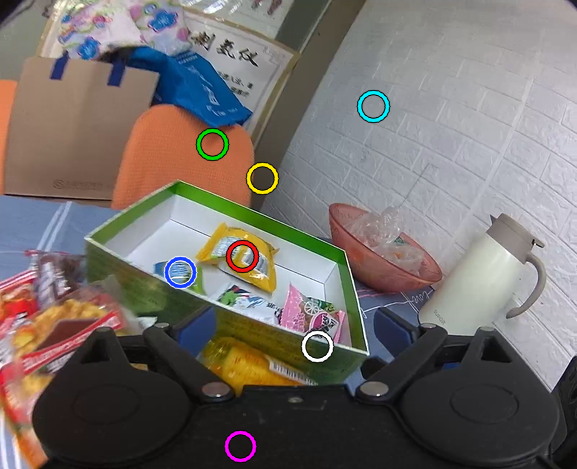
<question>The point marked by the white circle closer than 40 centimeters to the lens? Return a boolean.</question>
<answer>true</answer>
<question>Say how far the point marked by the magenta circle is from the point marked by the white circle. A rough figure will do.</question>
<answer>18 centimeters</answer>
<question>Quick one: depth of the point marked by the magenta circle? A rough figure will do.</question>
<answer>4 centimeters</answer>
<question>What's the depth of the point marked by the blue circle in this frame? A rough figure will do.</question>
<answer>26 centimeters</answer>
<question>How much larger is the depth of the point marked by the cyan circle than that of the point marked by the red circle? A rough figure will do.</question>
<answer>39 centimeters</answer>
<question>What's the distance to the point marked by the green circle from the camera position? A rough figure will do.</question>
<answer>61 centimeters</answer>
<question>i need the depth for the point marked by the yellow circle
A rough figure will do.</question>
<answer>110 centimeters</answer>
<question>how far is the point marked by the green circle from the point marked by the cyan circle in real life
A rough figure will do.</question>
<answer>48 centimeters</answer>
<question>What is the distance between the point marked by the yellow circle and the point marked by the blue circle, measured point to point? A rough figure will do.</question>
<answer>89 centimeters</answer>
